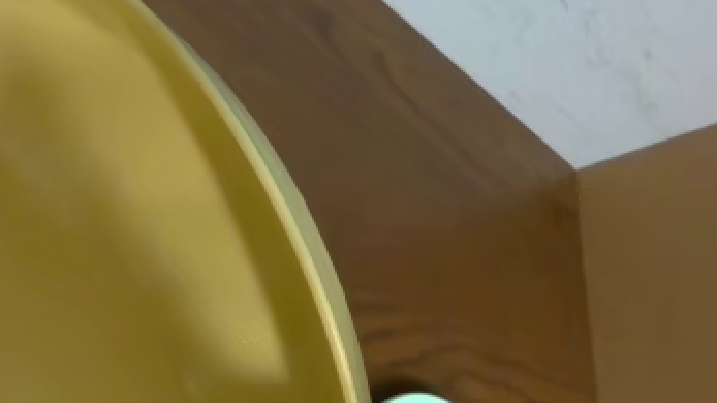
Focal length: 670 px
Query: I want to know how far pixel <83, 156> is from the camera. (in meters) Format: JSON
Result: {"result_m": 0.125}
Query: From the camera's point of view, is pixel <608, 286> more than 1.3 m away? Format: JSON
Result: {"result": false}
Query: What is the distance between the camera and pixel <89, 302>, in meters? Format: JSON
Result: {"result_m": 0.130}
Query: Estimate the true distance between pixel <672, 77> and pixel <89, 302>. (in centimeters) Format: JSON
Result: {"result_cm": 76.1}
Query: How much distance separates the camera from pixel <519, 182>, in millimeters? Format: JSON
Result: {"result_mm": 780}
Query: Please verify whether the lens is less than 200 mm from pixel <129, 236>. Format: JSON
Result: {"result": true}
